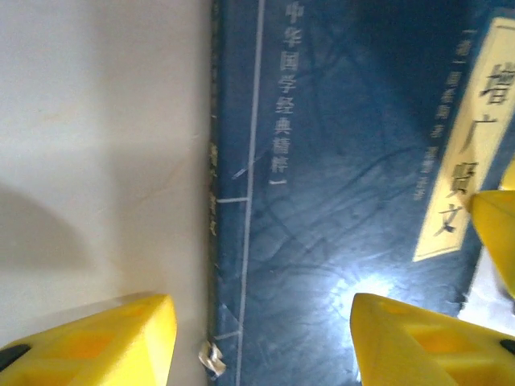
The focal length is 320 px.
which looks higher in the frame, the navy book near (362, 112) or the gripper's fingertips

The navy book near (362, 112)

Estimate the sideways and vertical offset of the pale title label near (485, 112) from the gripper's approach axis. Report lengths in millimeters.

Right 83 millimeters and up 46 millimeters

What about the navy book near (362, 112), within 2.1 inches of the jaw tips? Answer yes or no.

No

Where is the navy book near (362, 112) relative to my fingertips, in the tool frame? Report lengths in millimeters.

Right 30 millimeters, up 51 millimeters and forward 30 millimeters

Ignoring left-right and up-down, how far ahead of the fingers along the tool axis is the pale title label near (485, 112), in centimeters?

Approximately 5.2 centimeters

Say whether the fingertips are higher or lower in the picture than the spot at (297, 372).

Higher

